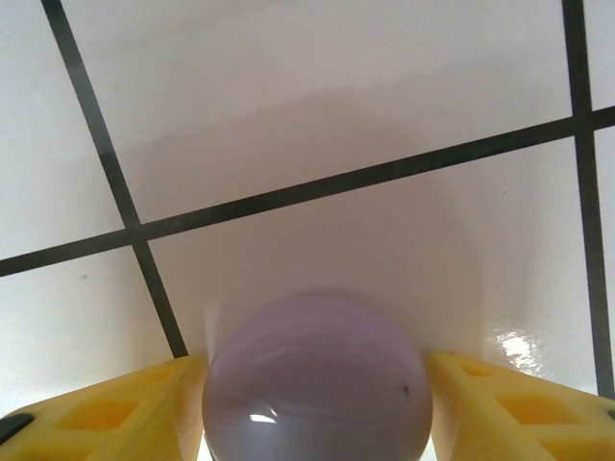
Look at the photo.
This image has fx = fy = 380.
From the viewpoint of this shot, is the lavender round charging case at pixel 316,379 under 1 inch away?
No
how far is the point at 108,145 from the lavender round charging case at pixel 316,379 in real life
About 2.7 inches
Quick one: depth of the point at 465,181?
About 3.2 inches
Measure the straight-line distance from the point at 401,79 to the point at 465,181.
About 1.0 inches
